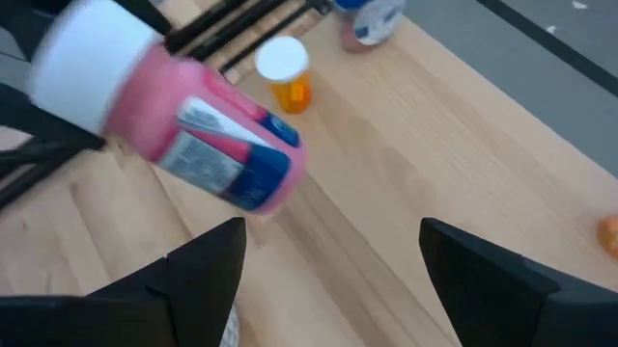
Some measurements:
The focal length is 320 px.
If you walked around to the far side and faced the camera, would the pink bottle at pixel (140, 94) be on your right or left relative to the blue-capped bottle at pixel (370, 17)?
right
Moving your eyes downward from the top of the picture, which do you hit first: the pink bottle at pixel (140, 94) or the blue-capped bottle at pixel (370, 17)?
the blue-capped bottle
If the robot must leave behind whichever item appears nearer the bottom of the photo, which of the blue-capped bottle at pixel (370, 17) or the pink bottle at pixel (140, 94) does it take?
the blue-capped bottle
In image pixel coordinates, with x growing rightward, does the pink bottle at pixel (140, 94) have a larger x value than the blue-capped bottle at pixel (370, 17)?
no
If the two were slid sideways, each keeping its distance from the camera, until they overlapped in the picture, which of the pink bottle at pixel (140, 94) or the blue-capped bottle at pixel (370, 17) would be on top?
the pink bottle
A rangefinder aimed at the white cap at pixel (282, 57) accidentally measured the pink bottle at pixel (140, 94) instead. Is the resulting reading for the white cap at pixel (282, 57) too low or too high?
too low
